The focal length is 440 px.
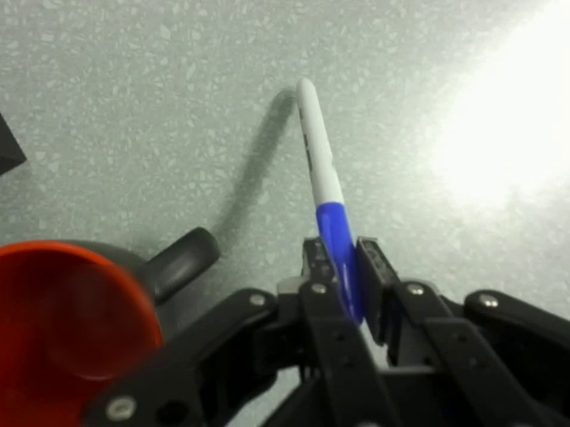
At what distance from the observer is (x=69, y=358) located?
217 mm

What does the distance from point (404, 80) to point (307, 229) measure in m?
0.100

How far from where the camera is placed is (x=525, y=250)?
0.835ft

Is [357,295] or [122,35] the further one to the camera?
[122,35]

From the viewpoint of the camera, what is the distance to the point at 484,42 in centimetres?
25.4

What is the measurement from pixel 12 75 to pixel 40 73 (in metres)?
0.015

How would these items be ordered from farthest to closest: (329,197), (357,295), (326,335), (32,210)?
(32,210) → (329,197) → (357,295) → (326,335)

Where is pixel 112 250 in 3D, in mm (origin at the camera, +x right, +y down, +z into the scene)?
(-81, 17, 200)

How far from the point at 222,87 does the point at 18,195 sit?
124 millimetres

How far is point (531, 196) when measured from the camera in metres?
0.255

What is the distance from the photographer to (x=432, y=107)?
250mm

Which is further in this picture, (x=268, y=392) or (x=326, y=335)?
(x=268, y=392)

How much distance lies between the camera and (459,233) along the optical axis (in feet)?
0.821

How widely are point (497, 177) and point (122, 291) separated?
215 millimetres

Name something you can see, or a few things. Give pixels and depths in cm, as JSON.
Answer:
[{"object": "marker", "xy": [331, 207], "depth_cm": 17.8}, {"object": "red-lined black cup", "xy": [32, 331], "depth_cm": 20.8}]

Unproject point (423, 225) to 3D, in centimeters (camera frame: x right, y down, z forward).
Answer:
(7.7, 0.7, 24.8)

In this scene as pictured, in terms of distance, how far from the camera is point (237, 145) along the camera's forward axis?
23.8cm

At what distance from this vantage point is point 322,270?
0.142 metres
